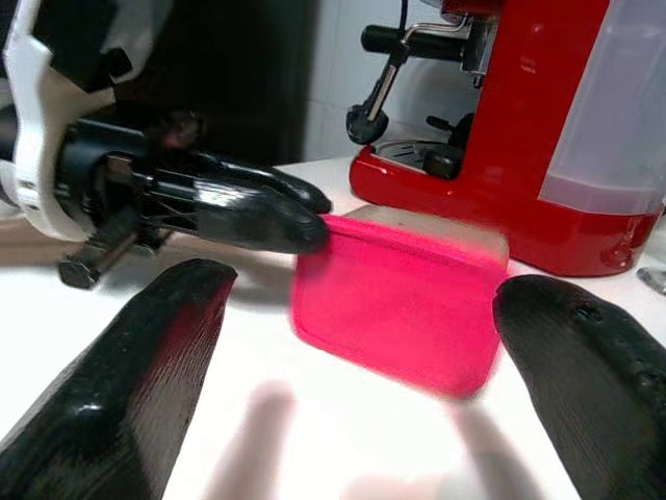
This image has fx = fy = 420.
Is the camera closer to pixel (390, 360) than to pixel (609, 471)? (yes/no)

no

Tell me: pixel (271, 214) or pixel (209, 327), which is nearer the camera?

pixel (209, 327)

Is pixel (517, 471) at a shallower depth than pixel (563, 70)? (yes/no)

yes

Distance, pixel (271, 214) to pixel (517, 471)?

5.4 in

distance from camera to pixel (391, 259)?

6.6 in

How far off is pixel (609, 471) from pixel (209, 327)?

3.0 in

